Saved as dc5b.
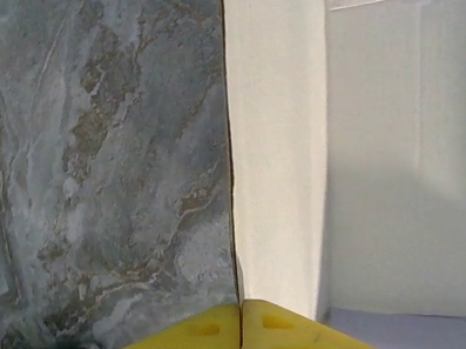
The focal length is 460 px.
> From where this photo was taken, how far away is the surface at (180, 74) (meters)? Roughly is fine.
0.30
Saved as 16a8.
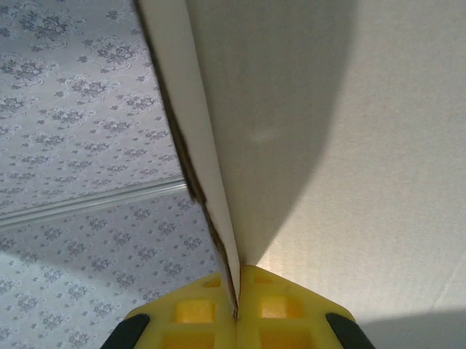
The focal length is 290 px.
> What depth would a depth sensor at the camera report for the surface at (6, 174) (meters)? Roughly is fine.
0.62
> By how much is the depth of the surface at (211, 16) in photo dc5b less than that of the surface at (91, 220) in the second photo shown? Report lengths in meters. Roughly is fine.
0.55
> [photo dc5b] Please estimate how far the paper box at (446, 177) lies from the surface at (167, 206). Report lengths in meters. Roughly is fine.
0.19
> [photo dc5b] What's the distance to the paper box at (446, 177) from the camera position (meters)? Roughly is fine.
0.26
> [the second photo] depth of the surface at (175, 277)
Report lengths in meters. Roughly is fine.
0.77
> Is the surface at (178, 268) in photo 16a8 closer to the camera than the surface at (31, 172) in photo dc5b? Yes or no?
No
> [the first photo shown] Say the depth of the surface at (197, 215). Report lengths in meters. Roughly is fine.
0.33
